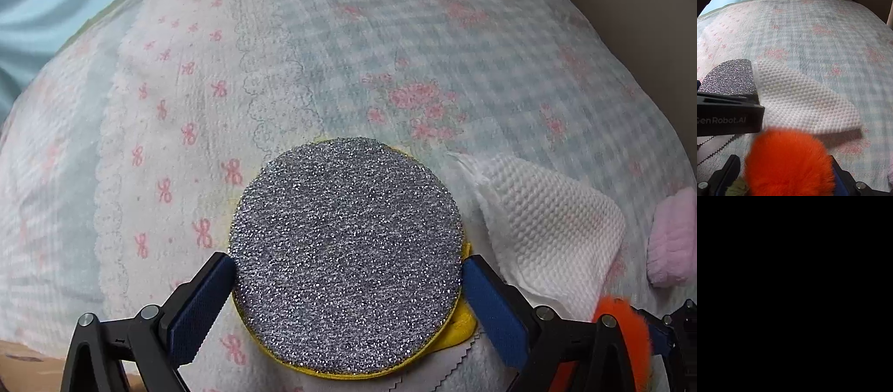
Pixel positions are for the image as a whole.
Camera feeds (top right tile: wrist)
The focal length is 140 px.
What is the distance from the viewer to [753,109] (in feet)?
0.310

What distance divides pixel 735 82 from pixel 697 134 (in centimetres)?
10.1

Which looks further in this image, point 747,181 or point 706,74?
point 706,74

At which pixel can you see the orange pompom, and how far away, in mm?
(788,170), 75 mm

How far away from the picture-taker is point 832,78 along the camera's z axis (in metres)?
0.169

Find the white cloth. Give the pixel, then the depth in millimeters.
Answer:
[803,101], 131 millimeters

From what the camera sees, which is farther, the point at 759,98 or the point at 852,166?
the point at 759,98

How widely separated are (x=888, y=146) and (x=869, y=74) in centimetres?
10.0

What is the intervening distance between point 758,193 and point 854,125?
0.102m

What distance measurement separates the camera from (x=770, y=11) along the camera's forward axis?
0.312 meters

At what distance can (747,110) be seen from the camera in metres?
0.091

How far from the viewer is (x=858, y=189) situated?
0.062 metres

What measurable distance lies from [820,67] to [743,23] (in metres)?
0.241

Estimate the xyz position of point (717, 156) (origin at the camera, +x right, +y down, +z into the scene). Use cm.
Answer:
(-8.5, 6.3, 12.3)

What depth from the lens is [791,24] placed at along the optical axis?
255 millimetres

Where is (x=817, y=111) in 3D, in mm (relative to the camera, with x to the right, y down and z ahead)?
(21, 12, 127)

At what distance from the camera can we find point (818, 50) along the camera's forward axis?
0.201 meters

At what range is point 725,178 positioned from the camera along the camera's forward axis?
0.228 feet

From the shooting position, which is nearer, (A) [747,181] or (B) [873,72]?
(A) [747,181]
